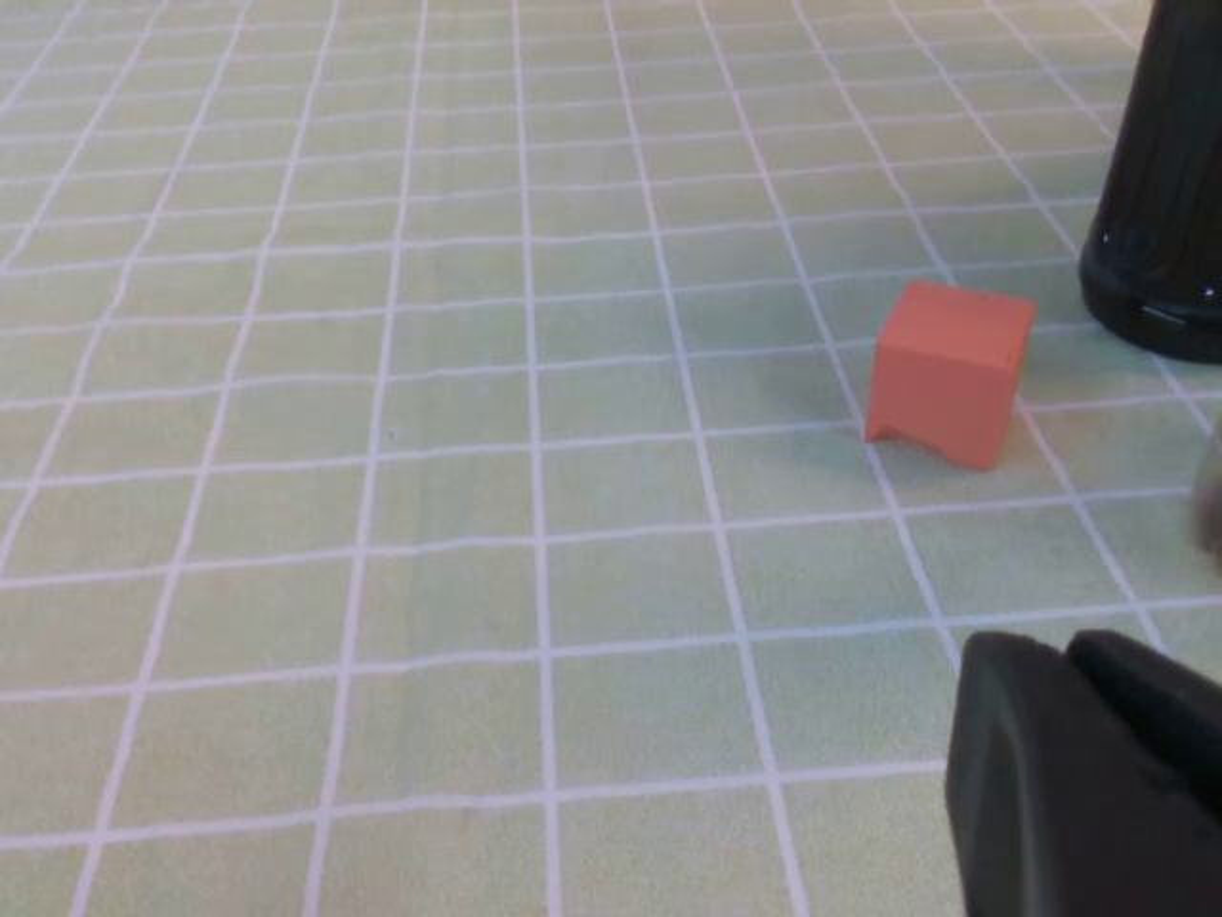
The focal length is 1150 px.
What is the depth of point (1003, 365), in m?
0.298
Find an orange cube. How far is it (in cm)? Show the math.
Location: (948, 375)
Edge pixels: (927, 448), (965, 288)
Size in pixels = sqrt((965 - 927)^2 + (448 - 288)^2) = 164 px
True size ≈ 4.6 cm
Distance = focal length * true size / size in pixels = 1150 * 4.6 / 164 = 32.3 cm
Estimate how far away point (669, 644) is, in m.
0.279
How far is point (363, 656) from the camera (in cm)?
28.1
